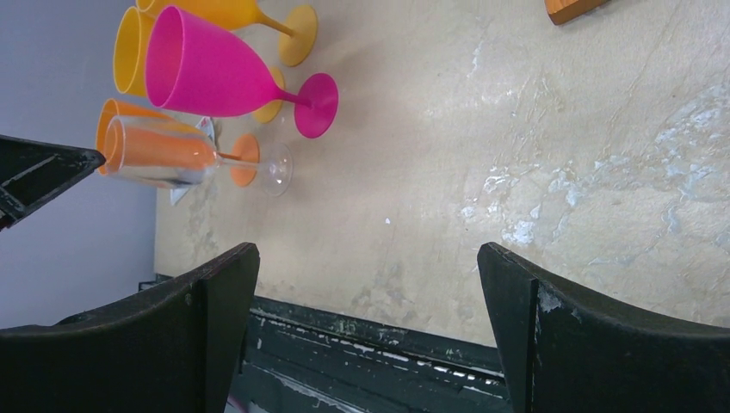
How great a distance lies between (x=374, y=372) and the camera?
0.353m

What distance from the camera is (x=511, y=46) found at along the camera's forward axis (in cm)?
28.4

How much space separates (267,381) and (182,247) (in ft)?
1.029

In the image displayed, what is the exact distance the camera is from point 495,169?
0.947 ft

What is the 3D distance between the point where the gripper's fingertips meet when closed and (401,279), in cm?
20.1

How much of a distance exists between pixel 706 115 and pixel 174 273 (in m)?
0.727

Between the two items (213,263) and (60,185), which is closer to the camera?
(213,263)

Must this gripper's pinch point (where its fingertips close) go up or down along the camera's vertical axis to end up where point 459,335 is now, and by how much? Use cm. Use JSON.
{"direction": "down", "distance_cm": 8.5}

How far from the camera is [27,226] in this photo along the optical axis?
61.9cm

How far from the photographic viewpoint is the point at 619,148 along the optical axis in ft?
0.774

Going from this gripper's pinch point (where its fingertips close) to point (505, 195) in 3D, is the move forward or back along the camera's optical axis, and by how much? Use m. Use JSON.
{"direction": "forward", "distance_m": 0.133}

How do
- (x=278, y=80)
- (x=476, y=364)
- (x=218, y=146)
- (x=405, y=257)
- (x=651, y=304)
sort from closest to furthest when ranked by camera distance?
(x=651, y=304), (x=476, y=364), (x=405, y=257), (x=278, y=80), (x=218, y=146)

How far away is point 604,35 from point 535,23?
0.164 feet

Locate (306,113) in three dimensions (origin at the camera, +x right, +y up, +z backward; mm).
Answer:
(-77, 117, -438)

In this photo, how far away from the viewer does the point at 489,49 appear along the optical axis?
0.972ft

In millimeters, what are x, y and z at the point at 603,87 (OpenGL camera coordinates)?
(152, 82, -243)

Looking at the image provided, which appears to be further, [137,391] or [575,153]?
[575,153]

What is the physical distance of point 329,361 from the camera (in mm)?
393

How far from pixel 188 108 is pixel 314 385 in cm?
30.4

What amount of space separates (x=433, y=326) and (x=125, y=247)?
2.218ft

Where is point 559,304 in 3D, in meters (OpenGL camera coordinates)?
(0.044, -0.022, -0.088)

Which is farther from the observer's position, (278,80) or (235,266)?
(278,80)

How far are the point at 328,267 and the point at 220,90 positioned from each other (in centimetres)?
20.3

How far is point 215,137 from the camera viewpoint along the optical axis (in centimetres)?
58.1

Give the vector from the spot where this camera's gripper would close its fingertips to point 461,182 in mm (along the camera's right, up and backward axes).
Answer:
(75, 40, -158)

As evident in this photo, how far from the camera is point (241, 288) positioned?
0.428ft

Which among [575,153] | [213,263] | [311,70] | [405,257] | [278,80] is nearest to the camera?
[213,263]
